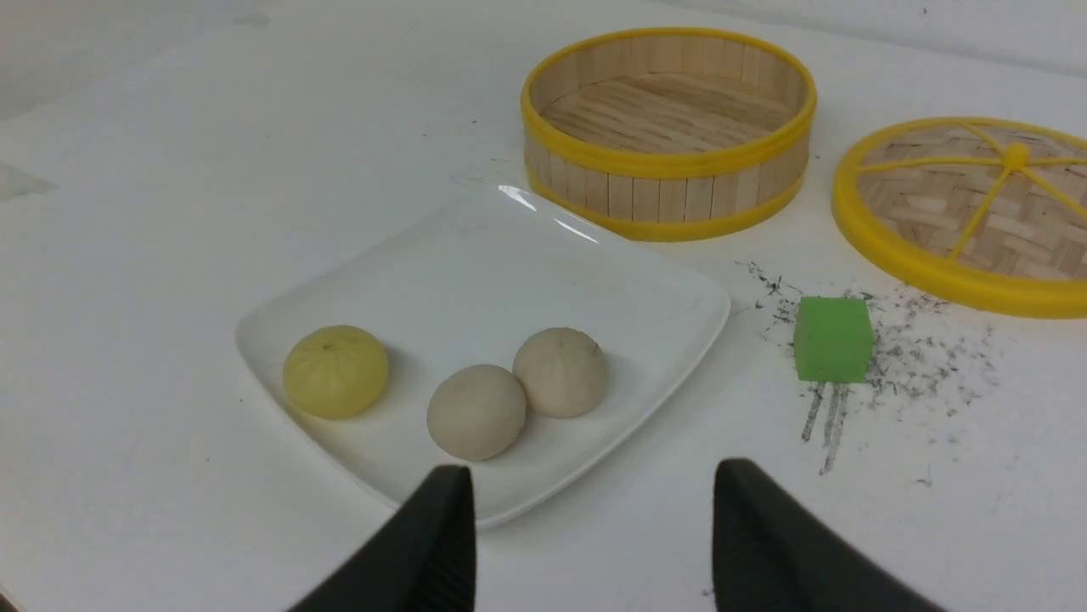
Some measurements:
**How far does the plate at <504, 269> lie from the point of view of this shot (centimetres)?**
Looks like 52.9 cm.

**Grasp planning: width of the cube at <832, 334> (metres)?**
Best guess: 0.043 m.

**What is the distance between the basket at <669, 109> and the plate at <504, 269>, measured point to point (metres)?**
About 0.220 m apart.

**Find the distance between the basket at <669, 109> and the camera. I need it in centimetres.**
The camera is 63.9 cm from the basket at <669, 109>.

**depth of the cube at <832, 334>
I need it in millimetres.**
The camera is 420 mm from the cube at <832, 334>.

